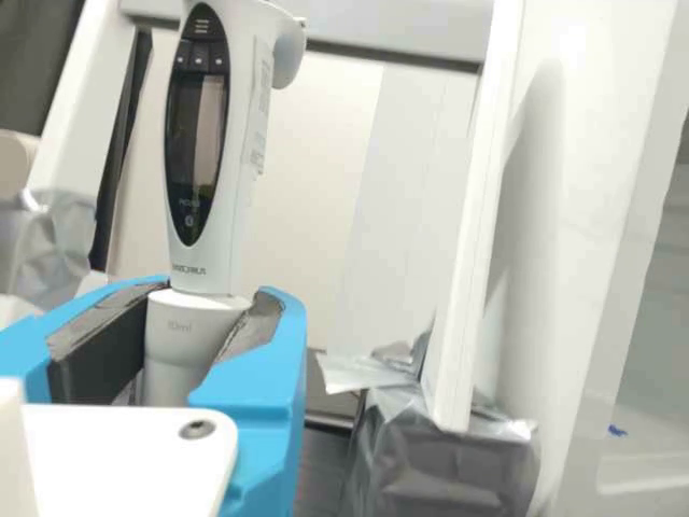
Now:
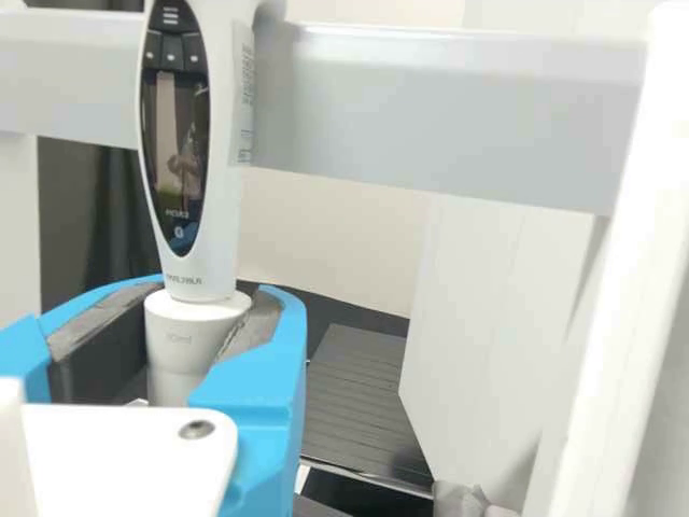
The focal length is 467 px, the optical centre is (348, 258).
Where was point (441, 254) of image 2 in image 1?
[369, 219]
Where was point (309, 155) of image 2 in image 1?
[338, 29]
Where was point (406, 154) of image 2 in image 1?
[391, 30]
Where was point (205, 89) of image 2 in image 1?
moved
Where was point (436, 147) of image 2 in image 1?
[406, 27]
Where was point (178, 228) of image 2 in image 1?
moved
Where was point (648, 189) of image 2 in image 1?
[499, 43]
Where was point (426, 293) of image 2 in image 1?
[355, 256]
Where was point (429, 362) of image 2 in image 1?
[357, 302]
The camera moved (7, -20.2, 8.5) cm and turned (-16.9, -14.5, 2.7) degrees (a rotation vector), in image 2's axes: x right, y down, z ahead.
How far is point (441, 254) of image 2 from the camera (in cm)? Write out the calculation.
Same point in image 1: (369, 219)
Lens distortion: small
Corrected for the turn = (369, 219) rotated by (16.9, 14.5, -2.7) degrees = (493, 62)
Parallax in y = 62 - 254 = -192 px
Pixels from centre = 62 - 258 = -196 px
Depth = (focal length * move down - pixels from centre * move ahead) / parallax = (467 * (-20.2) - (-196) * 8.5) / (-192) = (-9433.4 - (-1666)) / (-192) = -7767.4 / (-192) = 40.5 cm
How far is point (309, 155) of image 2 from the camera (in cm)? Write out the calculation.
Same point in image 1: (338, 29)
Lens distortion: small
Corrected for the turn = (338, 29) rotated by (16.9, 14.5, -2.7) degrees = (453, -191)
Parallax in y = -191 - 155 = -346 px
Pixels from centre = -191 - 258 = -449 px
Depth = (focal length * move down - pixels from centre * move ahead) / parallax = (467 * (-20.2) - (-449) * 8.5) / (-346) = (-9433.4 - (-3816.5)) / (-346) = -5616.9 / (-346) = 16.2 cm
